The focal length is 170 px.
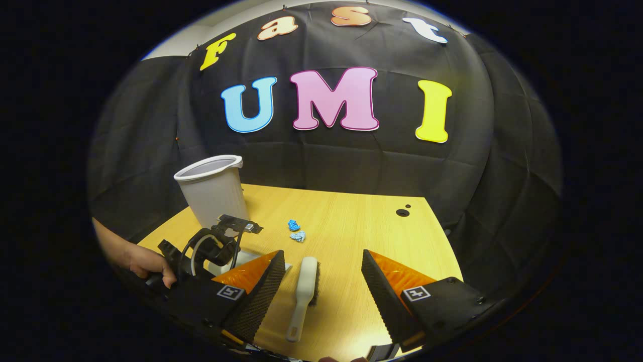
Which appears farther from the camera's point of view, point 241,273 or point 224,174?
point 224,174

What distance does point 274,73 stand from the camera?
0.49 m

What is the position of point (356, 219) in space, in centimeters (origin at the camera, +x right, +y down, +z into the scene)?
(11.8, 13.5, 52.8)

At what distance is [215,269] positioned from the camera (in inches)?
11.20

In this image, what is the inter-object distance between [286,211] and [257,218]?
4.44 inches

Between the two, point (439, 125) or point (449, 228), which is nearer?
point (439, 125)

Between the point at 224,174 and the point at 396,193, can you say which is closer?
the point at 224,174

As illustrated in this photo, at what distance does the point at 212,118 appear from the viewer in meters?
0.62

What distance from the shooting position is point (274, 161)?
687 millimetres

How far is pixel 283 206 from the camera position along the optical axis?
61.6cm

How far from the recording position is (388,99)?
1.505ft

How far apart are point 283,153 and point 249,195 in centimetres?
27.7

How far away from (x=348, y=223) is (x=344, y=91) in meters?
0.52

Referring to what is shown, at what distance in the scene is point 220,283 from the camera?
0.07 metres

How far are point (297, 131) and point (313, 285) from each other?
0.58 m

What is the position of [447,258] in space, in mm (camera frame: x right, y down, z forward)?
(358, 237, 305)

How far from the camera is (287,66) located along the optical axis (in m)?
0.46

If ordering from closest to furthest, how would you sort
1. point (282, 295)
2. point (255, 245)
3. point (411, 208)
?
point (282, 295) < point (255, 245) < point (411, 208)

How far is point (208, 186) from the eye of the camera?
327 millimetres

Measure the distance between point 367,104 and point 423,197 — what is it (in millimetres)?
503

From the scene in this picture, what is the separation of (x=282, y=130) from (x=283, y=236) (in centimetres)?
45.5

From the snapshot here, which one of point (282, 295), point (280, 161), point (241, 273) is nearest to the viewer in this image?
point (241, 273)

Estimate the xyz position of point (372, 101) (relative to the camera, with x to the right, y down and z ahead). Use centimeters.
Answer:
(17.8, -33.3, 47.6)
